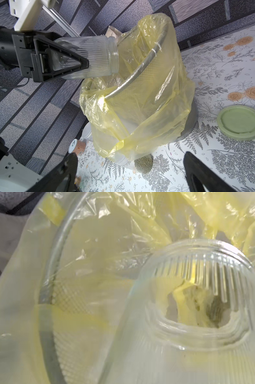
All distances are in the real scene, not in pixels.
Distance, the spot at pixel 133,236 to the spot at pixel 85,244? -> around 0.035 m
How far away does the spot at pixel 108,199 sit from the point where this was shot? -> around 0.174 m
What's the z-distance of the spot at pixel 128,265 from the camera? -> around 0.181 m
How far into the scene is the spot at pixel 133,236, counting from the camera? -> around 0.177 m
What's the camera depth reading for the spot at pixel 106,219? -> around 0.174 m
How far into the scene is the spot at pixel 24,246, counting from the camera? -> around 0.172 m
